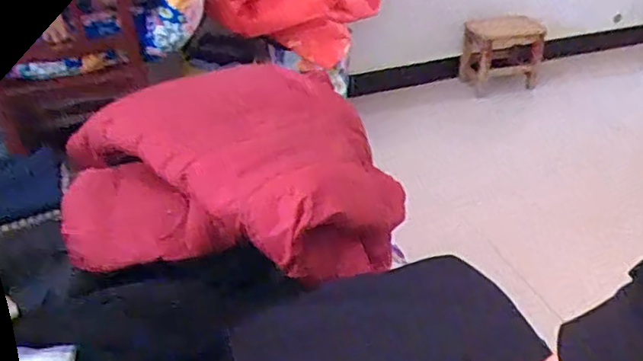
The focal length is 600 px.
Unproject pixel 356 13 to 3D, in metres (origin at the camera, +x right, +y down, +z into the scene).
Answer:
(0.111, -0.534, 1.930)

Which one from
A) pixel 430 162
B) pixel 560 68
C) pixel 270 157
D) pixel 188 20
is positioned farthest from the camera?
pixel 560 68

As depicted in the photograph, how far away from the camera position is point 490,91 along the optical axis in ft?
7.840

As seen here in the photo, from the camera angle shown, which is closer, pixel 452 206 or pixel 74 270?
pixel 74 270

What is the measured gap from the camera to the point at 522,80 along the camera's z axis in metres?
2.492

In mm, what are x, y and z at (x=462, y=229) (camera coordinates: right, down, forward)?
(527, 183, 2251)

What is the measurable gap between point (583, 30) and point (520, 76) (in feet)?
1.478

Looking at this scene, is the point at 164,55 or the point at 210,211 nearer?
the point at 210,211

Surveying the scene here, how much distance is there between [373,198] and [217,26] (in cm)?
108.3

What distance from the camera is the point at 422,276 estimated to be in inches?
26.55

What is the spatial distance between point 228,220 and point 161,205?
9.5 centimetres

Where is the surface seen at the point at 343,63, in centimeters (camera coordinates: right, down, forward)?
(6.9, -37.0, 190.8)

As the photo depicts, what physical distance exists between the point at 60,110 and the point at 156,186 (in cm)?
101.1

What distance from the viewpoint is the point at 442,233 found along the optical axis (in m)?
2.168

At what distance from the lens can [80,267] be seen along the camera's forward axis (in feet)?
2.516

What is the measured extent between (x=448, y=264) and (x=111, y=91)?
114.9 cm

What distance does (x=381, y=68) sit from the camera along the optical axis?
90.02 inches

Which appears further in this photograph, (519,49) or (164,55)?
(519,49)

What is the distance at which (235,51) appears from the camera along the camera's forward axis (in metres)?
1.840

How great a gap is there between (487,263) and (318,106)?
1.775 meters

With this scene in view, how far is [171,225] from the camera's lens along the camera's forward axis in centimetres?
77.1

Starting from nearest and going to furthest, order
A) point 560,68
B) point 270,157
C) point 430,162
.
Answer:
point 270,157 → point 430,162 → point 560,68

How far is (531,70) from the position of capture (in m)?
2.484
